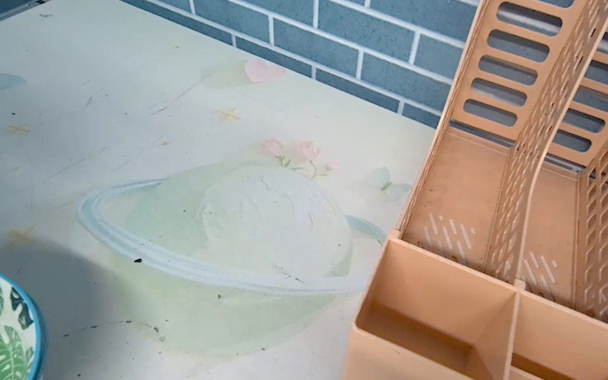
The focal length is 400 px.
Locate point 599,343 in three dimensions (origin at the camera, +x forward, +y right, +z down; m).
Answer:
(0.212, 0.178, 0.086)

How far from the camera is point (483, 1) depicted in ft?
0.942

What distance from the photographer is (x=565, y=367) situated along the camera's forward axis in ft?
0.779

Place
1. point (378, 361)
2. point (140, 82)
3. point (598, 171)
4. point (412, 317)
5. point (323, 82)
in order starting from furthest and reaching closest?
point (323, 82) → point (140, 82) → point (598, 171) → point (412, 317) → point (378, 361)

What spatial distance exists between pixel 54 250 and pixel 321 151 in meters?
0.255

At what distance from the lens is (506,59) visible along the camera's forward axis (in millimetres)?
394

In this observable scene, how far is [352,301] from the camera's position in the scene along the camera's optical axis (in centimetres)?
31.9

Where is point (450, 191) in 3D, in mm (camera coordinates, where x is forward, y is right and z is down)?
(409, 157, 2)

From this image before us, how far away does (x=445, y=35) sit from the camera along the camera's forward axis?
1.423 ft

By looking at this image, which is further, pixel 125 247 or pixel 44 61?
pixel 44 61

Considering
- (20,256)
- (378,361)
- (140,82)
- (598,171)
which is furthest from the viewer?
(140,82)

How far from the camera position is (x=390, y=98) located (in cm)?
51.3

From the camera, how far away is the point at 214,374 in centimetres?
27.9

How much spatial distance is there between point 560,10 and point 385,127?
202 millimetres

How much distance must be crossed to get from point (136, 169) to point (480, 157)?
36.7 centimetres

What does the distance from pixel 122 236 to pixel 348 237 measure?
0.638ft

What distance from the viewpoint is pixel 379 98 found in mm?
521

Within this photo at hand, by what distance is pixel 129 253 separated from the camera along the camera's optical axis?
345 mm

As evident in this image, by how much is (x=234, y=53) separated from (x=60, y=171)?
0.257 meters

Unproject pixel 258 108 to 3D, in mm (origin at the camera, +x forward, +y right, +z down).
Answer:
(488, -49, -86)

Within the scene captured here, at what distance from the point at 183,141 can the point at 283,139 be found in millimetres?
104

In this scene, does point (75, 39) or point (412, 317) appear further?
point (75, 39)

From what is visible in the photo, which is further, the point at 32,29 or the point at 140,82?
the point at 32,29
